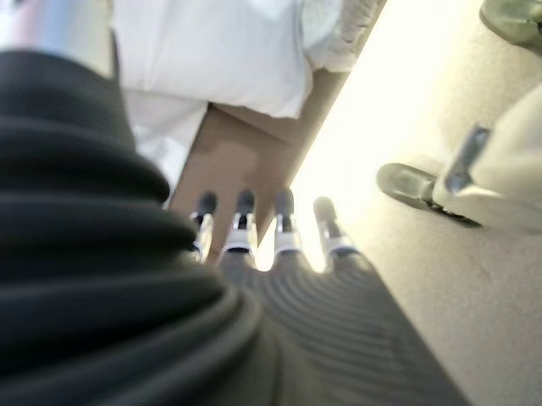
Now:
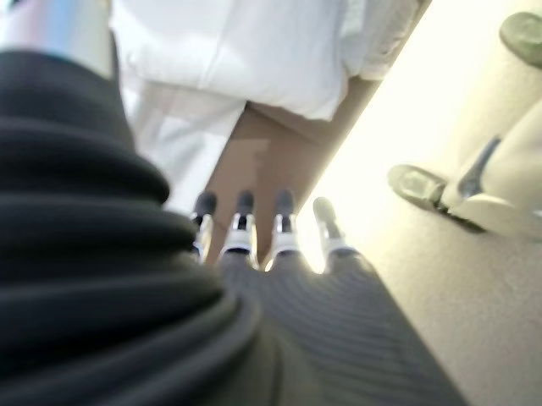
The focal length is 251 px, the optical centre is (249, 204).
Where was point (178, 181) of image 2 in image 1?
hidden
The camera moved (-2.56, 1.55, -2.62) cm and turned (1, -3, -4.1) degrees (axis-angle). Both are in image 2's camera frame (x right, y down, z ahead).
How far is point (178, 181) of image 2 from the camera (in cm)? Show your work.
In image 1: hidden, so can't triangulate
Depth by eye ≈ 44.1 cm
